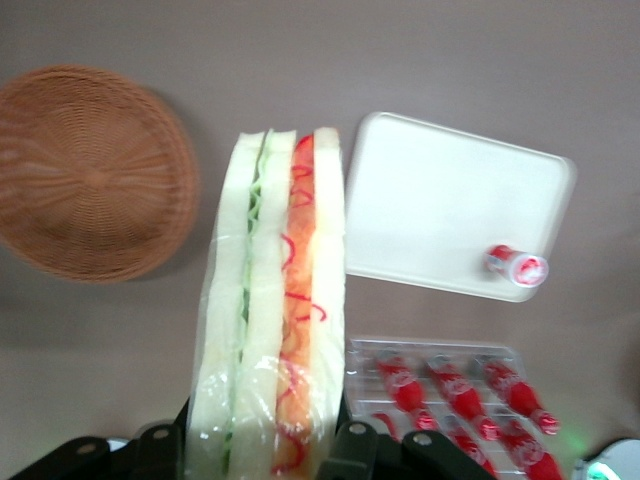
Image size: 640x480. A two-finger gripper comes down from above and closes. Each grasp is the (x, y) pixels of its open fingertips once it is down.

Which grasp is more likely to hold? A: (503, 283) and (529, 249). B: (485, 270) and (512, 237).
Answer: A

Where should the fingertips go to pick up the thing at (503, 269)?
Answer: [[506, 286], [527, 246]]

